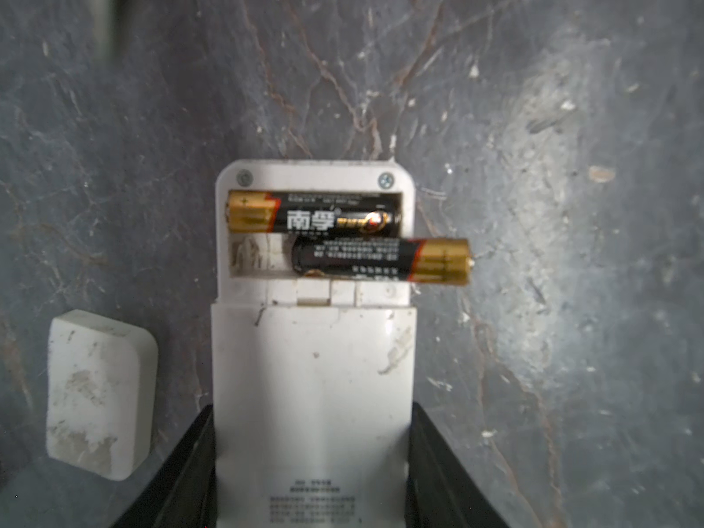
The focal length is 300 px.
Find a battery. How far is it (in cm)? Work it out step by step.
Pixel: (303, 213)
Edge pixels: (226, 212), (400, 215)
Apparent span = sqrt((400 - 226)^2 + (215 - 212)^2) = 174 px
True span ≈ 4.4 cm
Distance from the camera = focal length * true span / apparent span = 300 * 4.4 / 174 = 7.6 cm
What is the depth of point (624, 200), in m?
0.079
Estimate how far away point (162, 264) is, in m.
0.105
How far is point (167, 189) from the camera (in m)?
0.101
